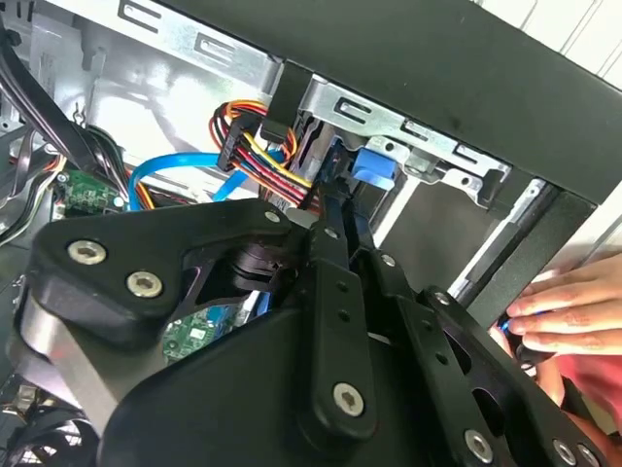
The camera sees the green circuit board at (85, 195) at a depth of 0.30 m.
